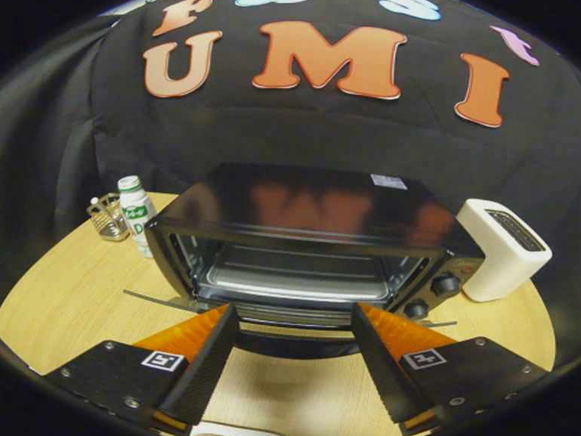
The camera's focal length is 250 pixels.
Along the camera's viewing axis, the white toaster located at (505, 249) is 11 inches out.
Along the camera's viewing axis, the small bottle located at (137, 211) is 14 inches out.
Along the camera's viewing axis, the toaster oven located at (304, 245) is 9 inches out.
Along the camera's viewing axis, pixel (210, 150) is 25 inches out.
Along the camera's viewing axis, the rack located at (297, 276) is 13 inches out.
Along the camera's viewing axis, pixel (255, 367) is 10 inches out.
